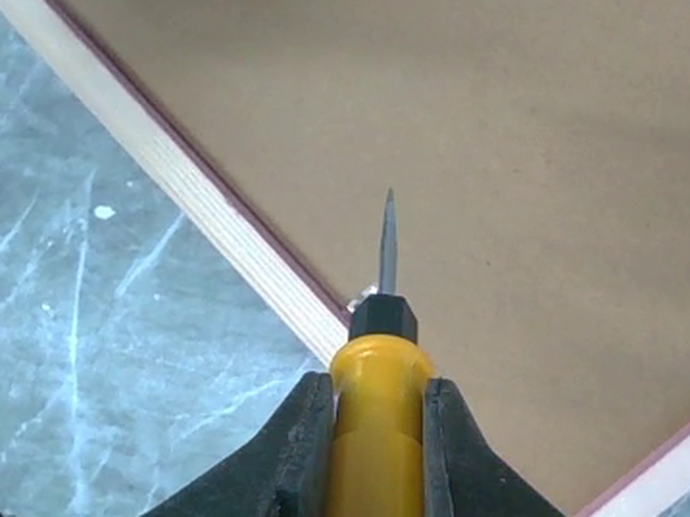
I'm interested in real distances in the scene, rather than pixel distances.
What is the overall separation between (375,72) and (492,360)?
0.363 ft

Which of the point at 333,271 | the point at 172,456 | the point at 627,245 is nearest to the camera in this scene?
the point at 627,245

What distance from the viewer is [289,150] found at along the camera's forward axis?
1.002ft

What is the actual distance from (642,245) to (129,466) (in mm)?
217

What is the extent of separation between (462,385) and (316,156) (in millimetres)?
98

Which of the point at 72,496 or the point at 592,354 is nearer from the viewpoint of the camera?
the point at 592,354

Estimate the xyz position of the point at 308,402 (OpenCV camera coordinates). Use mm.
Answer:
(-5, 21, 123)

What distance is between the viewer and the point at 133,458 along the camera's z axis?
1.116 feet

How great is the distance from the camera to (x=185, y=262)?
32.8 cm

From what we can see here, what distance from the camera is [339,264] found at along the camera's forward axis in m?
0.306

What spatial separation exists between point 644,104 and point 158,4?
0.177 metres

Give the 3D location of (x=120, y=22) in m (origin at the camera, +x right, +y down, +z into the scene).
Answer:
(-0.082, -0.087, 0.316)

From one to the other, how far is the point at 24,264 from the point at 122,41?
97 millimetres

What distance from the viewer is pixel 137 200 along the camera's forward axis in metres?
0.329

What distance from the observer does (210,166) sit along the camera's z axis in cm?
31.6

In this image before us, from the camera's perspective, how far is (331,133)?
301mm

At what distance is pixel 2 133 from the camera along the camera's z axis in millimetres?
337

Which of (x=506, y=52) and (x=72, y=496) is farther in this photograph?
(x=72, y=496)

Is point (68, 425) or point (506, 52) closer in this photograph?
point (506, 52)

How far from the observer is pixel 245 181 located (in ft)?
1.018

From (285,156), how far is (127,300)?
0.287 ft

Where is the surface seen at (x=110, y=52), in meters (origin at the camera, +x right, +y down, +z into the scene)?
(-0.086, -0.076, 0.320)

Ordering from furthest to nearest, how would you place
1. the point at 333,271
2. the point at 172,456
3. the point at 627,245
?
the point at 172,456, the point at 333,271, the point at 627,245
